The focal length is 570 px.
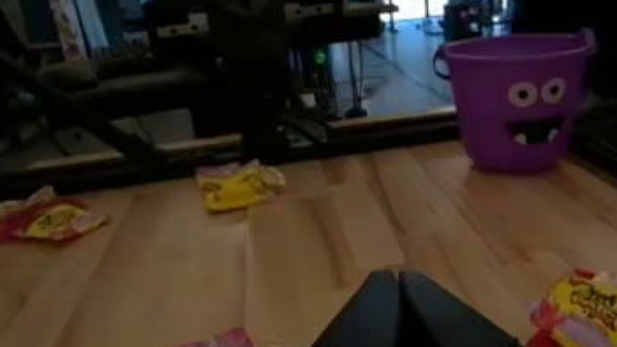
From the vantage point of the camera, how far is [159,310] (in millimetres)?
450

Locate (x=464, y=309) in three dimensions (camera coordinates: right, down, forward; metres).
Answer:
(0.024, 0.021, 0.086)

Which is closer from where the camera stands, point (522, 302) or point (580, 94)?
point (522, 302)

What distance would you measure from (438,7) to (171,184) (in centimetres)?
493.3

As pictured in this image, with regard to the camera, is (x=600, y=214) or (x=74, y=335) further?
(x=600, y=214)

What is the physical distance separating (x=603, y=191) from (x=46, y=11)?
5210 millimetres

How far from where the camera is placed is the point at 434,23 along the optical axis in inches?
207.19

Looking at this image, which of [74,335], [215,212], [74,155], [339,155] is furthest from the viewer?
[74,155]

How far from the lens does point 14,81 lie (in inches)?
27.44

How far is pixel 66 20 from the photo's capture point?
515.0cm

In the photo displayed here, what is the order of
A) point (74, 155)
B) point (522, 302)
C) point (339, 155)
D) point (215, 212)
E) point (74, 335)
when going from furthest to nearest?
point (74, 155) > point (339, 155) > point (215, 212) > point (74, 335) > point (522, 302)

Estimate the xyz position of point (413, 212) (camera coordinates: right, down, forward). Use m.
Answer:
(0.104, 0.039, 0.562)

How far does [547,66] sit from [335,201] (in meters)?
0.255

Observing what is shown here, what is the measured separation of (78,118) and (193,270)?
30.7 centimetres

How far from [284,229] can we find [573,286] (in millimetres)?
280

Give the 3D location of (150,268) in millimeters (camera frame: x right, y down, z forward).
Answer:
(-139, 85, 517)

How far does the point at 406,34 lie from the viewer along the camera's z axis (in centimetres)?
529.5

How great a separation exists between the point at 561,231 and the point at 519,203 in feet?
0.223

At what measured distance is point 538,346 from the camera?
1.109ft

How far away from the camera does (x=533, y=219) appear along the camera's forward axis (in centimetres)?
51.6

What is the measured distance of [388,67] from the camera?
4.712 meters

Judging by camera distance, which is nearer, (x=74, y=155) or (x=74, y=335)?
(x=74, y=335)

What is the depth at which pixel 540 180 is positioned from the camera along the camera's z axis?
601 mm
